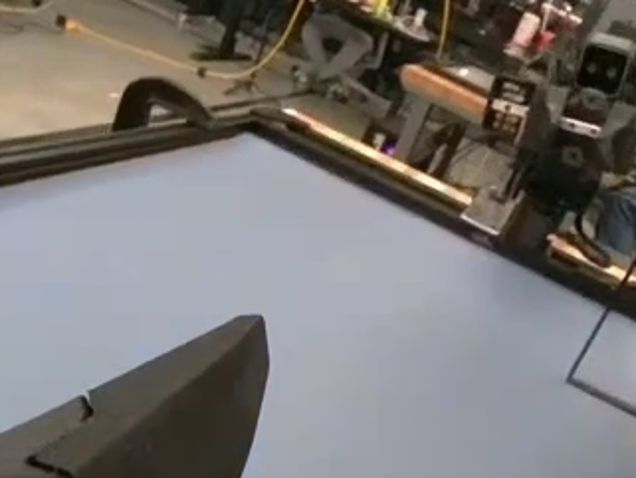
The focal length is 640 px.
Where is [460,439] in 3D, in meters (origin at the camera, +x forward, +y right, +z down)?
(0.431, 0.098, 0.138)

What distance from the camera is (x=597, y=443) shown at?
473 mm

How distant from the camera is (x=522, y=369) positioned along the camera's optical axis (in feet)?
1.754

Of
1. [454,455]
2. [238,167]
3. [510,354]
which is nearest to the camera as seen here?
[454,455]

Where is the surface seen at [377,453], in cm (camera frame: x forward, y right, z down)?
(39.6, 3.7, 13.2)

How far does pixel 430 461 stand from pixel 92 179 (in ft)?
1.172

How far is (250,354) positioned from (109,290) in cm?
37.0

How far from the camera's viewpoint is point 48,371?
37.5cm

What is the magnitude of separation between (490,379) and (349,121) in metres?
3.924

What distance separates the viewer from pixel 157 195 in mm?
584

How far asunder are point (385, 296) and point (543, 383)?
15.7 cm

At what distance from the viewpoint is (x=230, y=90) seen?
410.7 cm

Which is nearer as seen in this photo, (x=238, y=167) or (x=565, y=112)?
(x=565, y=112)

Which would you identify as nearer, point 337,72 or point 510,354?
point 510,354

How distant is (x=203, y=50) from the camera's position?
4758 mm

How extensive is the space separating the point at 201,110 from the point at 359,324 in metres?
0.337

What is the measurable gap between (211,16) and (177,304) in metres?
5.053

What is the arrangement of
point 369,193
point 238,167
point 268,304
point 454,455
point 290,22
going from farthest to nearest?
point 290,22 > point 369,193 > point 238,167 > point 268,304 > point 454,455

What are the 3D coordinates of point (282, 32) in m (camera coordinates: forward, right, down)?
(4.775, -0.244, -1.507)

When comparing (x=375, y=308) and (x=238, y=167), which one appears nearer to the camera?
(x=375, y=308)

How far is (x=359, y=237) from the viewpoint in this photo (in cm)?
66.4

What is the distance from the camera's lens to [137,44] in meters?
4.290

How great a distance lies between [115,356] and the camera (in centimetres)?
40.0
